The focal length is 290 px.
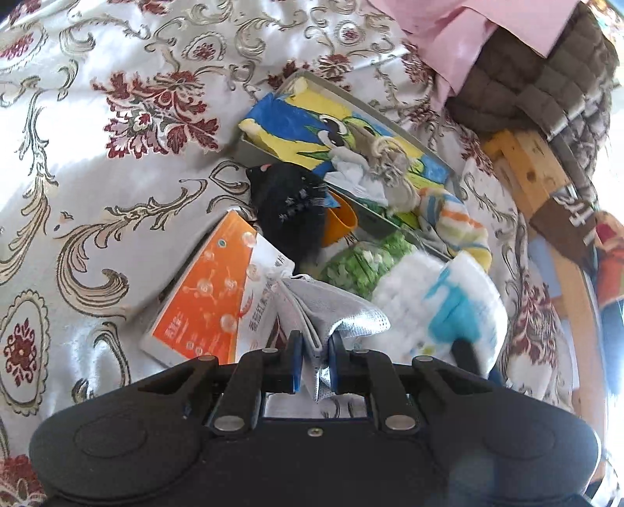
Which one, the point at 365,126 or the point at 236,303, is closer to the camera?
the point at 236,303

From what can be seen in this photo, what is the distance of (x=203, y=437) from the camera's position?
53mm

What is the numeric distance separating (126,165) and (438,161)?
513 millimetres

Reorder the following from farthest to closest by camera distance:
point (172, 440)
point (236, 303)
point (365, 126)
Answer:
point (365, 126) → point (236, 303) → point (172, 440)

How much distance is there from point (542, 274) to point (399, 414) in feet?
1.98

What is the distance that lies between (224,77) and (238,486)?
16.87 inches

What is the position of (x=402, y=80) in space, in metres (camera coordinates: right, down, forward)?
(0.186, -0.404, 0.508)

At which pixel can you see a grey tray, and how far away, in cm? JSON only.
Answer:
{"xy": [332, 88], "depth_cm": 42.8}

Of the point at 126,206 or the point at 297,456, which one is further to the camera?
the point at 126,206

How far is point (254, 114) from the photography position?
0.30 meters

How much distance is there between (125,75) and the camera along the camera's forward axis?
0.23 m

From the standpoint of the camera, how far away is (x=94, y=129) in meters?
0.18

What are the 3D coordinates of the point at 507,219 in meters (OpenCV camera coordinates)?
(0.367, -0.095, 0.467)

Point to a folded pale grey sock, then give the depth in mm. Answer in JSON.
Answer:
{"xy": [332, 312], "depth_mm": 145}

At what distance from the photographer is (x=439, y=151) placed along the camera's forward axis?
56.5cm

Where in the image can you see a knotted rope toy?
(386,164)

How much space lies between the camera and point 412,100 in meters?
0.53

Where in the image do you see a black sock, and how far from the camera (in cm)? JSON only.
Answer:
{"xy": [289, 203], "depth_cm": 27.0}

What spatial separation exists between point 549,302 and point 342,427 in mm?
501

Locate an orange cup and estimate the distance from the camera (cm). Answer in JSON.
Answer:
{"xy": [339, 222], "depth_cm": 28.9}

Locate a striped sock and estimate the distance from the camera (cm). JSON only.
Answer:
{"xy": [456, 222], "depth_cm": 35.2}

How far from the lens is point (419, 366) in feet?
0.28

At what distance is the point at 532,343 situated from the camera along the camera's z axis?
34.5 cm
